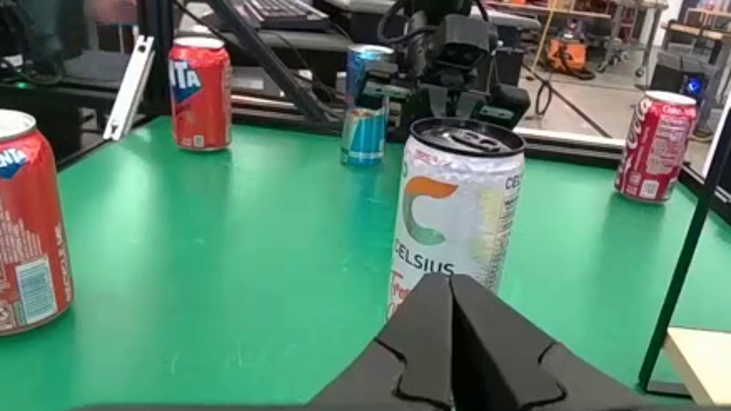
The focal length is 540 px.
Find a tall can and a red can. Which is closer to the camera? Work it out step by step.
Tall can: pixel (463, 166), depth ≈ 23.8 cm
Red can: pixel (666, 112), depth ≈ 59.6 cm
Depths: 23.8 < 59.6
Closer: tall can
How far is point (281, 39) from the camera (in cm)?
118.7
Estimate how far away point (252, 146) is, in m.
0.68
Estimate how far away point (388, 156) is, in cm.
70.2
